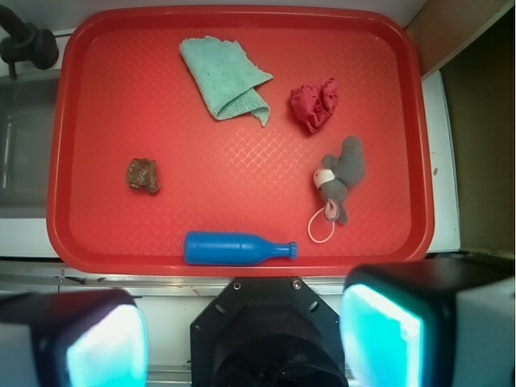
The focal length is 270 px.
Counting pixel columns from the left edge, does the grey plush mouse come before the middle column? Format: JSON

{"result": "no"}

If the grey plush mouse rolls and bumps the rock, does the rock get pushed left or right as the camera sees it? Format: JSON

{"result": "left"}

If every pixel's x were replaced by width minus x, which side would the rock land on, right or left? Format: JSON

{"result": "right"}

